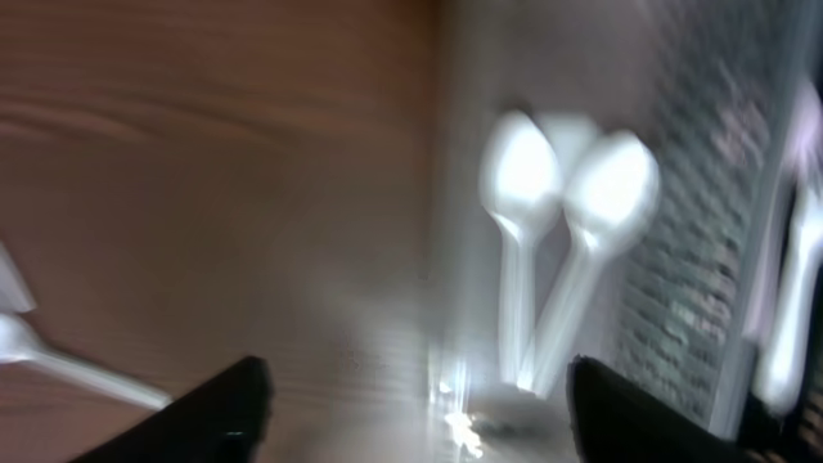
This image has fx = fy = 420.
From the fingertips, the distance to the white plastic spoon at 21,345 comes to three hundred eighteen millimetres.
